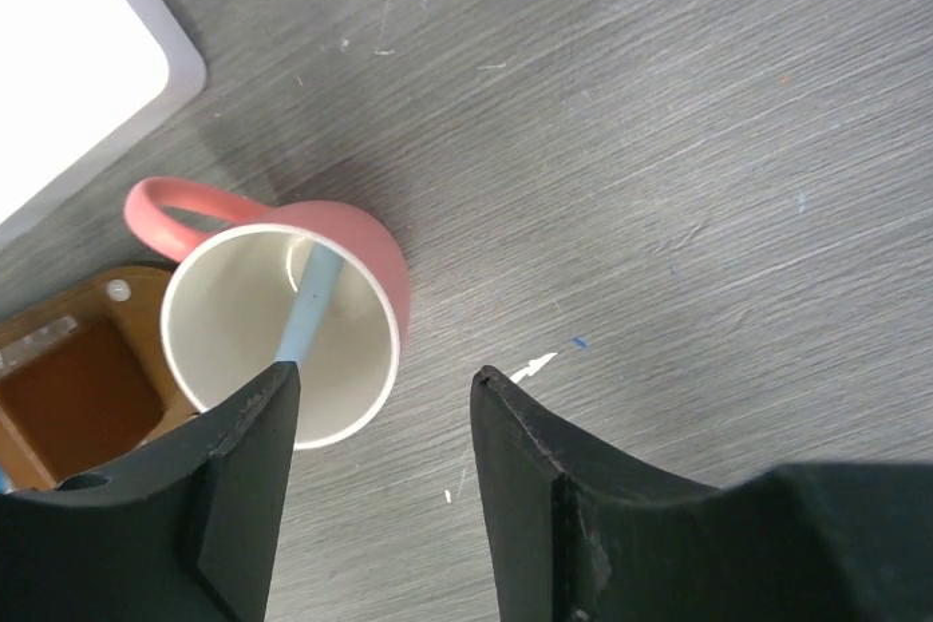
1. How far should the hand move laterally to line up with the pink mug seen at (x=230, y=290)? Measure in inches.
2.5 inches left
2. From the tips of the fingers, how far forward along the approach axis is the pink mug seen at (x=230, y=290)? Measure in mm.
75 millimeters
